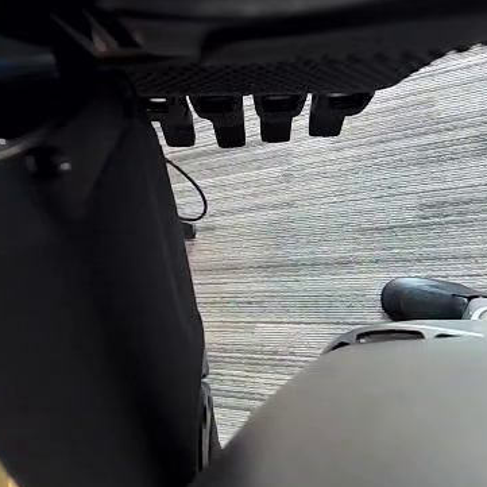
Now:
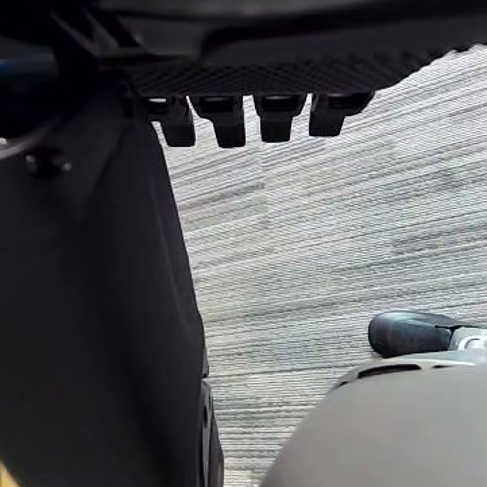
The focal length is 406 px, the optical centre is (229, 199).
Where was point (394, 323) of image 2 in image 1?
[409, 288]
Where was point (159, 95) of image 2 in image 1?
on the gripper
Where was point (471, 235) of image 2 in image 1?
out of view
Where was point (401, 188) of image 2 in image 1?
[436, 150]
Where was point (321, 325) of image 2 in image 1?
[334, 283]
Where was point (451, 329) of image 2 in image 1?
[468, 299]
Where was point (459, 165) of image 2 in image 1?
out of view
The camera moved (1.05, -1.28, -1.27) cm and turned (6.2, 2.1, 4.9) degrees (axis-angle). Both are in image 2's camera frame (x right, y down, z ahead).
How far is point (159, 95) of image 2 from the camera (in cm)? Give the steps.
Match in image 1: it moves with the camera, so can't triangulate
Depth ≈ 6.9 cm
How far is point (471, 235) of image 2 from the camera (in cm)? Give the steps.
Match in image 1: out of view, so can't triangulate
Depth ≈ 53.3 cm
